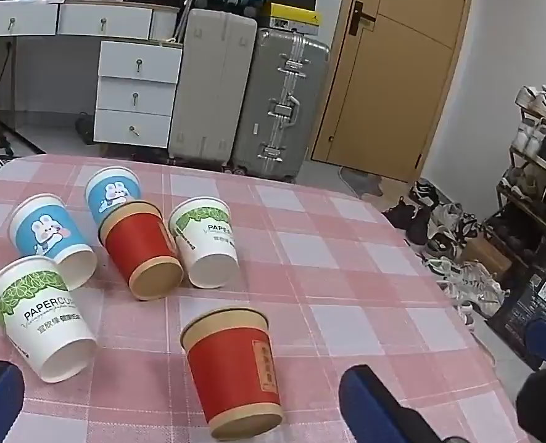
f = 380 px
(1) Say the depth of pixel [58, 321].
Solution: 9.1 in
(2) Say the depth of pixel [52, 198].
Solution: 13.5 in
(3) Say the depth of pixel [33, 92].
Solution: 68.2 in
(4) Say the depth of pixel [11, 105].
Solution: 66.2 in
